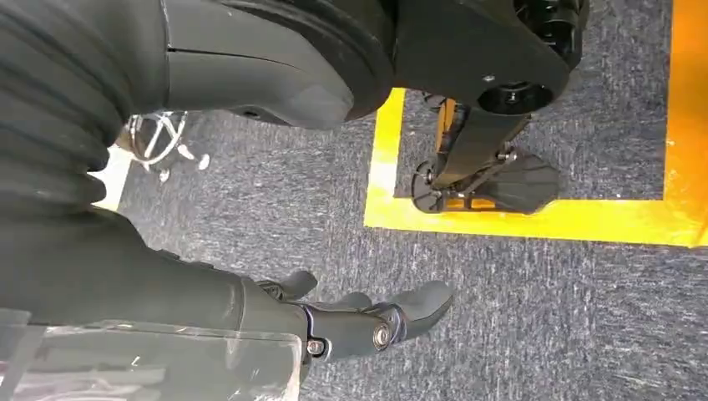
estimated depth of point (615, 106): 50 cm.
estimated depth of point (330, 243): 73 cm.
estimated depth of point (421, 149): 66 cm.
